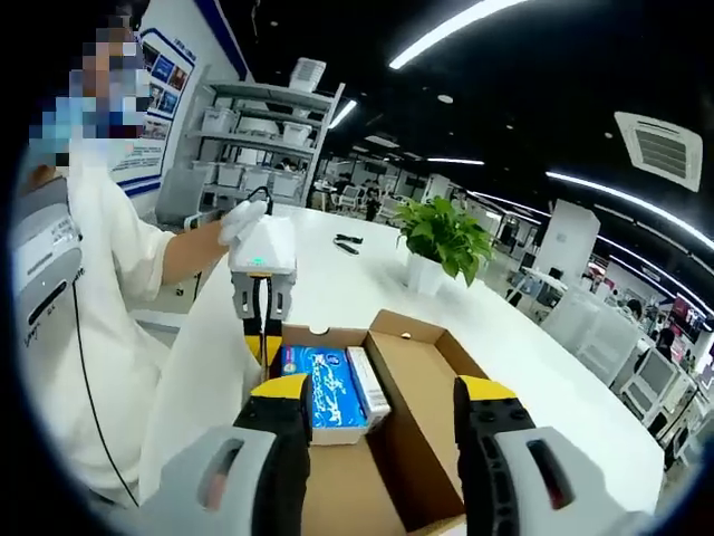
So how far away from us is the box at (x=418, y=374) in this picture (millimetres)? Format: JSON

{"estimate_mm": 303}

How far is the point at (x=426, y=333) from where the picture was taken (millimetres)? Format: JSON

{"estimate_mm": 401}

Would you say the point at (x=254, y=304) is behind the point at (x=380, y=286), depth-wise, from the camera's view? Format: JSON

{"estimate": false}

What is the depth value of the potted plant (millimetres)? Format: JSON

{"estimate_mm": 689}

